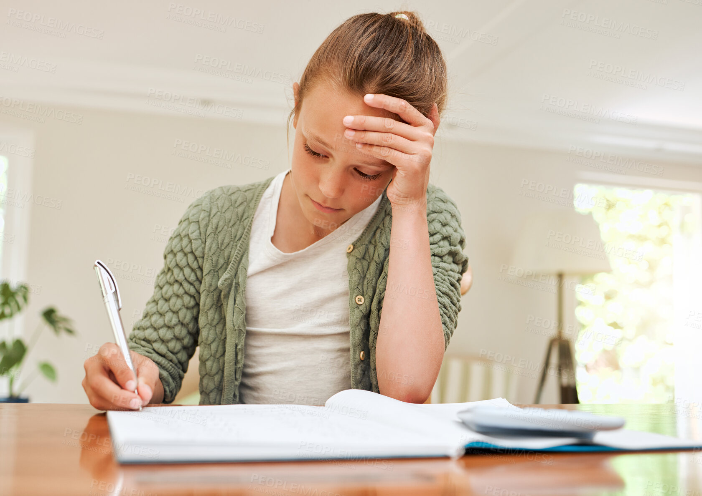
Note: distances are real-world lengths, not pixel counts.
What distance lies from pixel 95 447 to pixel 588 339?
416cm

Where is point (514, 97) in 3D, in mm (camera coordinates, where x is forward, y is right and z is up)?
(3820, 1121, 1034)

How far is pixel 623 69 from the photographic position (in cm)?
336

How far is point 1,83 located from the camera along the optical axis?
3.48 meters

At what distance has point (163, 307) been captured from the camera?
967 mm

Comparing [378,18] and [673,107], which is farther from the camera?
[673,107]

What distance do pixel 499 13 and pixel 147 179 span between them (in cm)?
239

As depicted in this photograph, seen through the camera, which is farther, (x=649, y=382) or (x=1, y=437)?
(x=649, y=382)

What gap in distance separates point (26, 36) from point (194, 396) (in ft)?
7.38

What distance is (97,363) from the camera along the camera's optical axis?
27.2 inches

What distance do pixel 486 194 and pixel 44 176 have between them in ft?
9.91

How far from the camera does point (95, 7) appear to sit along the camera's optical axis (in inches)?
109

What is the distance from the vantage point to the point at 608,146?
4.31 metres

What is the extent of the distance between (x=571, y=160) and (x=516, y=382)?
1.74m

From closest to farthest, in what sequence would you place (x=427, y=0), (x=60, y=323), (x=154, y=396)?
1. (x=154, y=396)
2. (x=427, y=0)
3. (x=60, y=323)

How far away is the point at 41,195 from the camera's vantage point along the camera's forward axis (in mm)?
3580

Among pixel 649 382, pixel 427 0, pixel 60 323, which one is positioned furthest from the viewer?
pixel 649 382

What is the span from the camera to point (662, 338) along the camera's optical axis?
14.1ft

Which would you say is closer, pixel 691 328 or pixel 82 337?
pixel 82 337

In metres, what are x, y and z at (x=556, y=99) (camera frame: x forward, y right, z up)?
(3.81, 1.41, 1.02)

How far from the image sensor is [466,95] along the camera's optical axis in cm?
369

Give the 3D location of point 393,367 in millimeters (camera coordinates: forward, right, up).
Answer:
(863, 66, -186)

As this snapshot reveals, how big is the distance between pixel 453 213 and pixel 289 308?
362 mm
